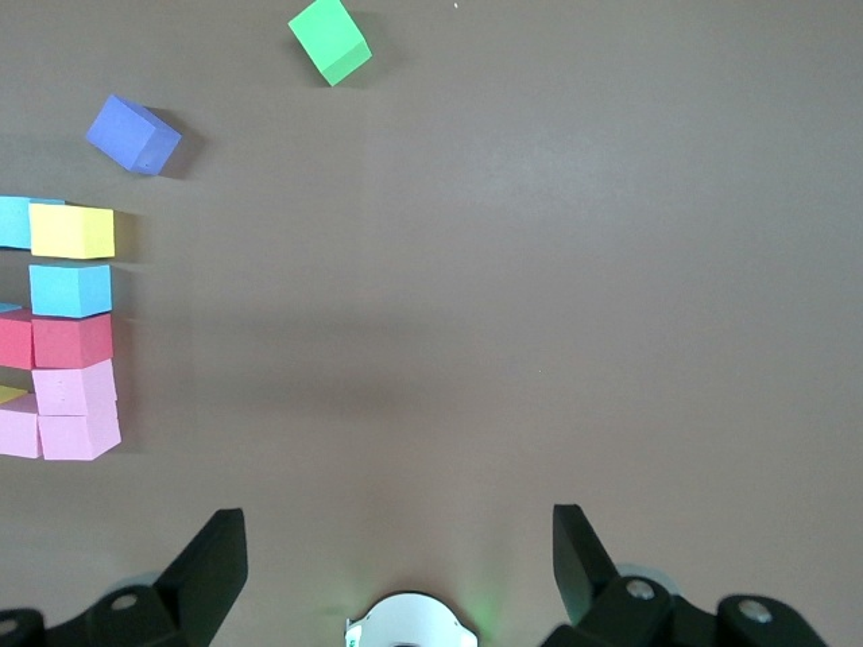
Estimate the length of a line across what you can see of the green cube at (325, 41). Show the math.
Real size ≈ 5.8 cm
Edge pixels: (308, 53), (353, 23)
Size in the image = sqrt((353 - 308)^2 + (53 - 23)^2) = 54 px
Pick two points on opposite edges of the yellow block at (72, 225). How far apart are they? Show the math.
Real size ≈ 6.1 cm
Edge pixels: (72, 205), (72, 258)
Size in the image = 258 - 205 = 53 px
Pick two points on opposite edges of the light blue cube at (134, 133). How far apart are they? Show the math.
Real size ≈ 7.0 cm
Edge pixels: (116, 162), (149, 111)
Size in the image = sqrt((149 - 116)^2 + (162 - 111)^2) = 61 px
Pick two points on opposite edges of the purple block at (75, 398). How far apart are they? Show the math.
Real size ≈ 5.9 cm
Edge pixels: (72, 370), (78, 415)
Size in the image = sqrt((78 - 72)^2 + (415 - 370)^2) = 45 px
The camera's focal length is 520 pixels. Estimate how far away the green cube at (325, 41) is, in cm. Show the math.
Depth = focal length * real size / size in the image = 520 * 5.8 / 54 = 55.9 cm
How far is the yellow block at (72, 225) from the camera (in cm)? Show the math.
Depth = focal length * real size / size in the image = 520 * 6.1 / 53 = 59.8 cm
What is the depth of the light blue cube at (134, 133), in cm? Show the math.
Depth = focal length * real size / size in the image = 520 * 7.0 / 61 = 59.7 cm
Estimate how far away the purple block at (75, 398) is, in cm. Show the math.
Depth = focal length * real size / size in the image = 520 * 5.9 / 45 = 68.2 cm
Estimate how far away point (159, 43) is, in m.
0.622
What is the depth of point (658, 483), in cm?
70.4
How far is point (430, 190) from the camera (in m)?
0.643
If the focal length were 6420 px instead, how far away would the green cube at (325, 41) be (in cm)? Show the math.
Depth = focal length * real size / size in the image = 6420 * 5.8 / 54 = 689.6 cm
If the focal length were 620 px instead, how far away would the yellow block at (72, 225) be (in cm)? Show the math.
Depth = focal length * real size / size in the image = 620 * 6.1 / 53 = 71.4 cm
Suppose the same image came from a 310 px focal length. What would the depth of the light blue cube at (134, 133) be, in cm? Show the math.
Depth = focal length * real size / size in the image = 310 * 7.0 / 61 = 35.6 cm
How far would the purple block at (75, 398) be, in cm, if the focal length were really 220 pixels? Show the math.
Depth = focal length * real size / size in the image = 220 * 5.9 / 45 = 28.8 cm
